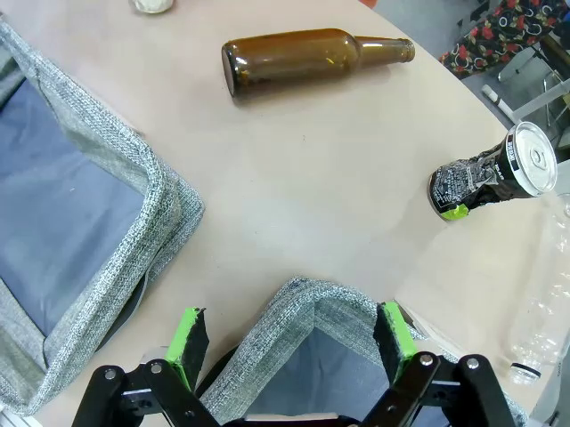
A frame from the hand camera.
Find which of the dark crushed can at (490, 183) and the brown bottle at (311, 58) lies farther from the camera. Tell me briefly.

My answer is the brown bottle.

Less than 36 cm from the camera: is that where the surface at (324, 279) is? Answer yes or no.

Yes.

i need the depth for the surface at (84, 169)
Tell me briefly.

Roughly 24.8 cm.

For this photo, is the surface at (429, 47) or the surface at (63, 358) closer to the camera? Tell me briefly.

The surface at (63, 358).

